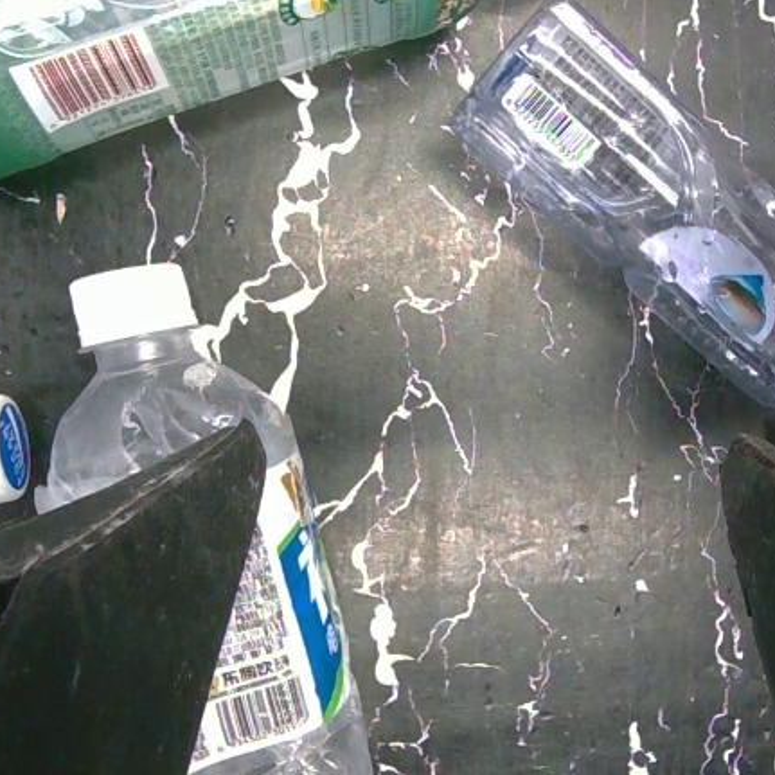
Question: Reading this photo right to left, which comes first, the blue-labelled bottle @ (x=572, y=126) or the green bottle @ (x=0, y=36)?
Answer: the blue-labelled bottle

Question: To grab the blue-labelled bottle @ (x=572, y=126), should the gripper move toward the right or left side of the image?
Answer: right

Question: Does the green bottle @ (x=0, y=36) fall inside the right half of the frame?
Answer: no

